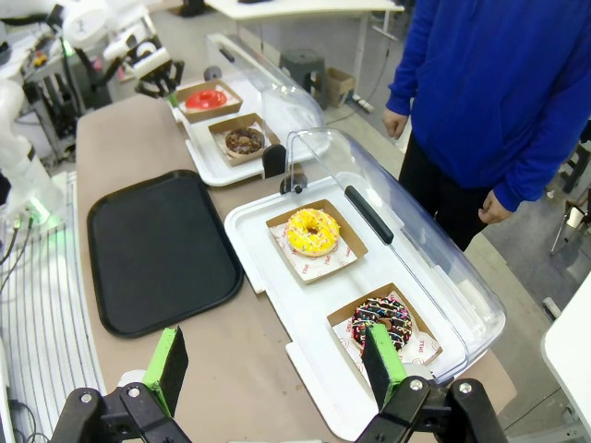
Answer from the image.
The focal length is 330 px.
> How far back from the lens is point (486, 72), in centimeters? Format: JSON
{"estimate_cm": 48.6}
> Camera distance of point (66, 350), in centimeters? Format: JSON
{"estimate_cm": 55.1}
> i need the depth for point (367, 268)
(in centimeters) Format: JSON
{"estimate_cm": 57.2}
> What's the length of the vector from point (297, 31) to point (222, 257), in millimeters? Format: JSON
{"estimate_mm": 2891}
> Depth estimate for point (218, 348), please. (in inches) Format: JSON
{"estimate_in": 19.1}
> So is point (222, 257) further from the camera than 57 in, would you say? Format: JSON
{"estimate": false}
